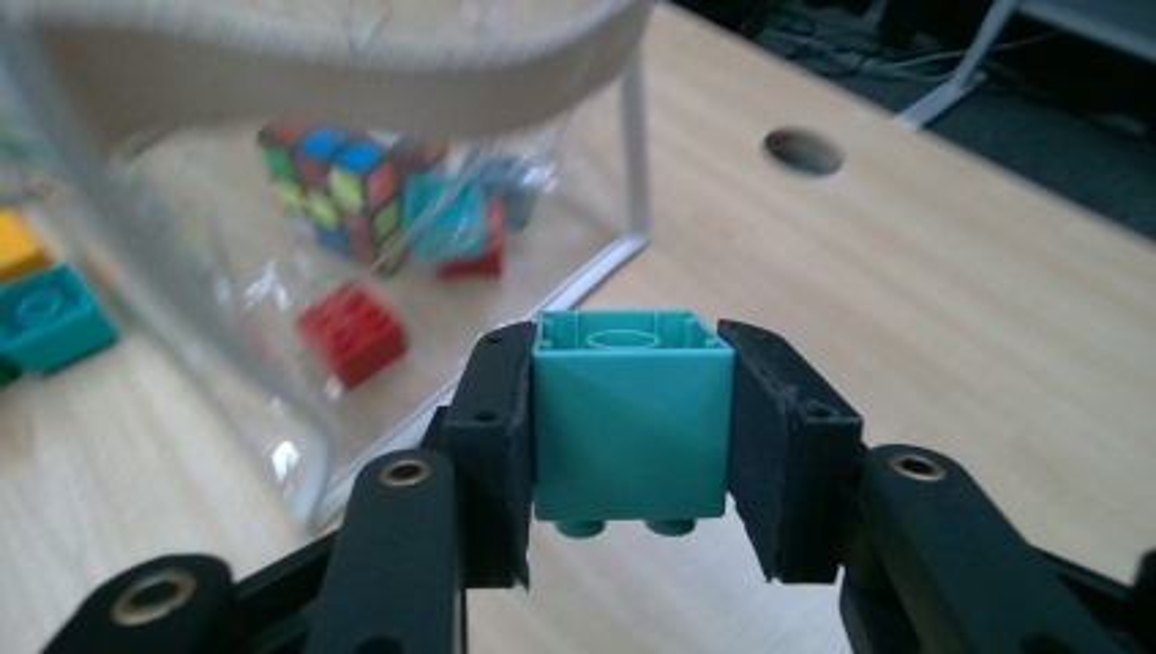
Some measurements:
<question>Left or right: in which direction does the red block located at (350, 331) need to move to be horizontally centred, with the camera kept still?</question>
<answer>right</answer>
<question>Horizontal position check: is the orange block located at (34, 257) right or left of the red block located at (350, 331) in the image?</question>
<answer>left</answer>
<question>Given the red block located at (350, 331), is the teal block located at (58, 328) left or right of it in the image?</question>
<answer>left</answer>
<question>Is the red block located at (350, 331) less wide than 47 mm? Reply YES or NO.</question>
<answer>YES</answer>
